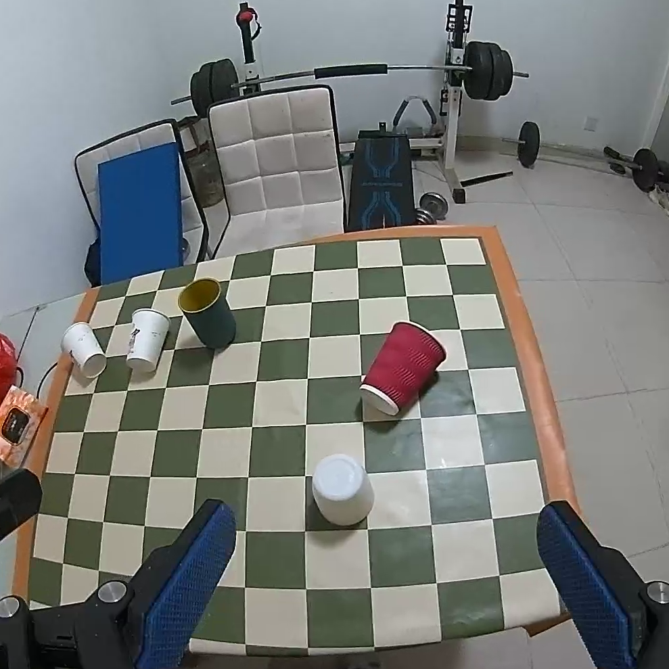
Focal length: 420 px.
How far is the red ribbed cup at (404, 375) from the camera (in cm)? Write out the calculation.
Physical span ≈ 8.1 cm
Endpoints: (374, 358), (427, 388)
Apparent span = sqrt((427 - 374)^2 + (388 - 358)^2) = 61 px
Depth = focal length * physical span / apparent span = 420 * 8.1 / 61 = 55.8 cm
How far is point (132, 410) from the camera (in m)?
0.58
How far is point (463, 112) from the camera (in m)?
2.03
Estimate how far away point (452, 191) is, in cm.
196.8
